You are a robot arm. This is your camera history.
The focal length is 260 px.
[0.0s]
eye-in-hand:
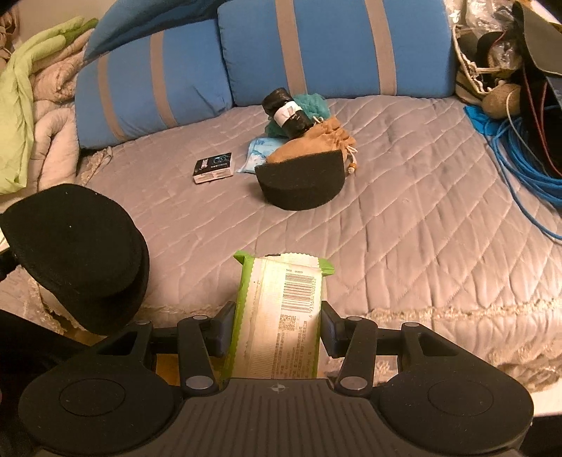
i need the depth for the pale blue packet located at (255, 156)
Roughly 16.7 inches.
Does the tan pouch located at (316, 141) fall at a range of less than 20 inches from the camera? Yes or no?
Yes.
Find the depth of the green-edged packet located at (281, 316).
Roughly 5.1 inches.
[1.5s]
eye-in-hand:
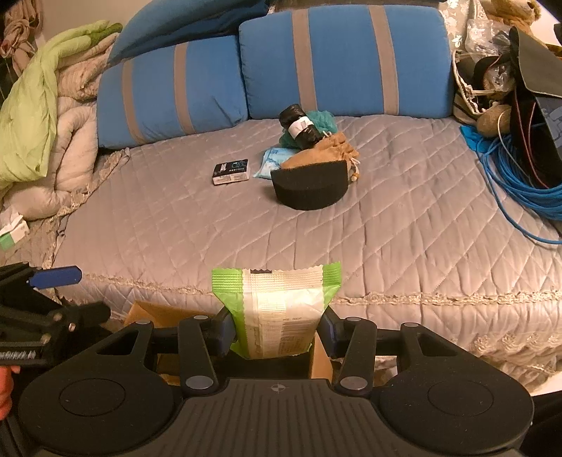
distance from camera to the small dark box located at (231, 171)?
Roughly 19.0 inches.
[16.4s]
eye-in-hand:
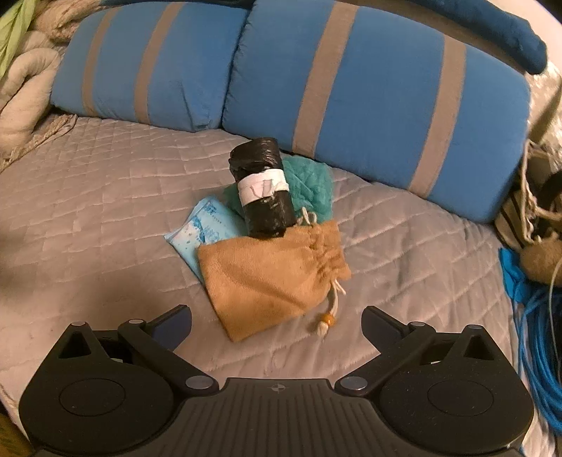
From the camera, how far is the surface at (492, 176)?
Roughly 12.9 inches.
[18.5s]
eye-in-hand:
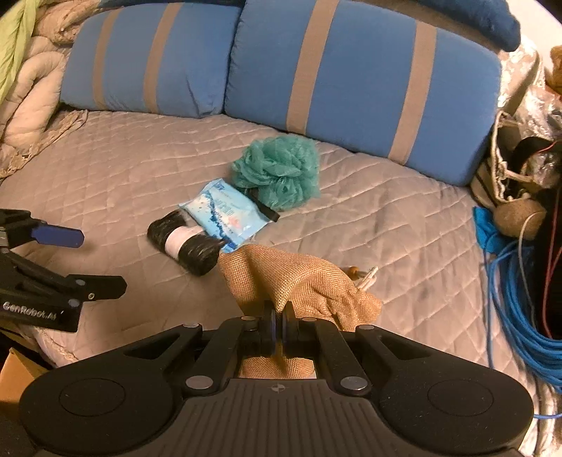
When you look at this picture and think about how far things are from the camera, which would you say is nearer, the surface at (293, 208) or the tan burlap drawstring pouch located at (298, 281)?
The tan burlap drawstring pouch located at (298, 281).
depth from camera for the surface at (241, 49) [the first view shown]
Roughly 20.0 inches.
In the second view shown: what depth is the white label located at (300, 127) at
Roughly 16.5 inches.
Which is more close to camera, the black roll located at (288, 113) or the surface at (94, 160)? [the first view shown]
The black roll located at (288, 113).
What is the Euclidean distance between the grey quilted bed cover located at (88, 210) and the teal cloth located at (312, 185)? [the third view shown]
Roughly 11.4 inches.
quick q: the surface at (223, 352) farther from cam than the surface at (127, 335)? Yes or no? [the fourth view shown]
No.
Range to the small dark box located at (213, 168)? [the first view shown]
Roughly 16.7 inches.
